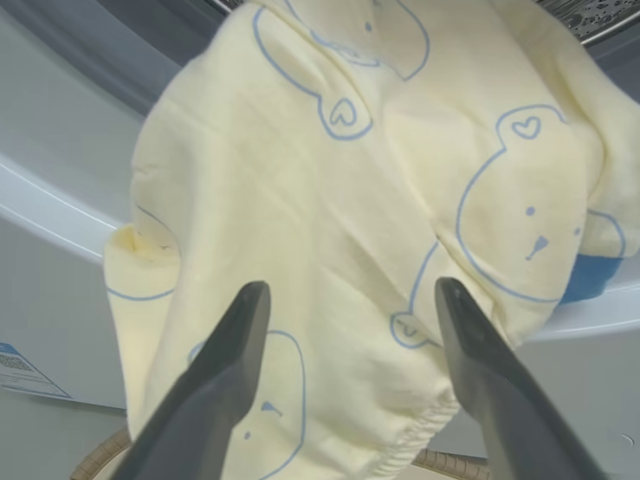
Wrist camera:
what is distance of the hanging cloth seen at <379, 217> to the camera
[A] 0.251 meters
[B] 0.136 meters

[B]

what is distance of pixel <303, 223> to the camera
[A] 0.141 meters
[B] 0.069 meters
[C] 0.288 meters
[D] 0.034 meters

[A]

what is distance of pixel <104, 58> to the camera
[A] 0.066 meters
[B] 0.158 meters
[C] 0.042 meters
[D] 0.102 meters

[B]

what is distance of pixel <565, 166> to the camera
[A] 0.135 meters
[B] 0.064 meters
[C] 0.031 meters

[A]

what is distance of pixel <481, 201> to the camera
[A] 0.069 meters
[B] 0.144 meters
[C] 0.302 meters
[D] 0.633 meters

[B]

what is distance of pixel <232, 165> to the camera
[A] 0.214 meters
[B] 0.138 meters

[B]

